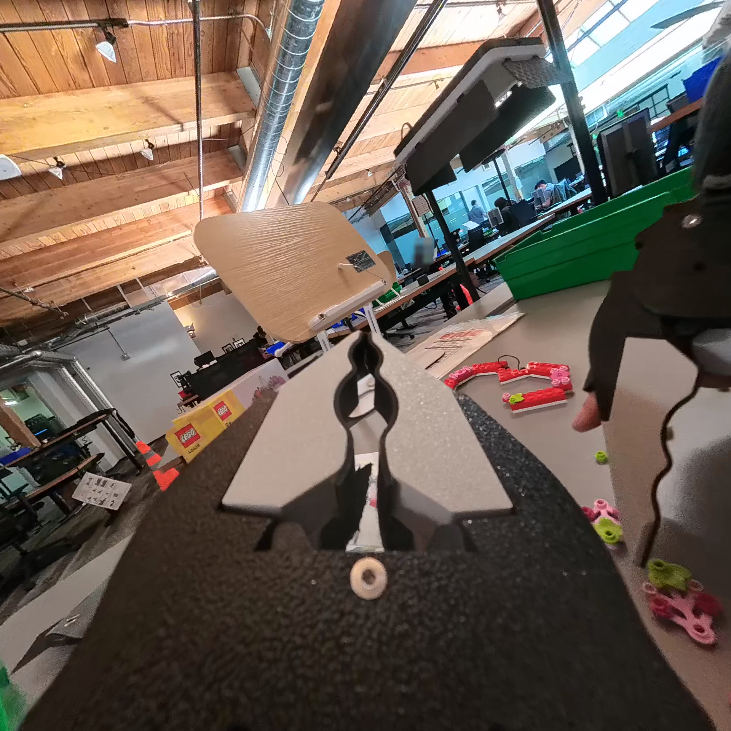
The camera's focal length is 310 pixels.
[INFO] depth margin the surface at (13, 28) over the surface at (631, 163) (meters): 0.4
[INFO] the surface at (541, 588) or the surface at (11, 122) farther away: surface at (11, 122)
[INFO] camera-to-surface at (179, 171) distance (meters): 3.9
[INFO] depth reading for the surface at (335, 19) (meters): 2.4
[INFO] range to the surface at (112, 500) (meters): 3.3
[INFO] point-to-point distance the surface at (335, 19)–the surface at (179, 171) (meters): 2.7
